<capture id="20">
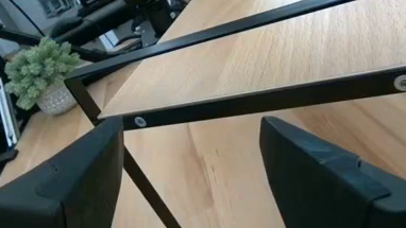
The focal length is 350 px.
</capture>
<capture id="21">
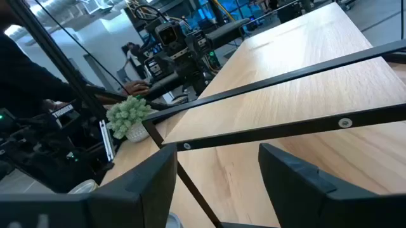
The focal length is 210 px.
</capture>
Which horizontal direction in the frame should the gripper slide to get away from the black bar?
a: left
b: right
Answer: a
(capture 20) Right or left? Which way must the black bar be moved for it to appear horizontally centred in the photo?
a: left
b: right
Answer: b
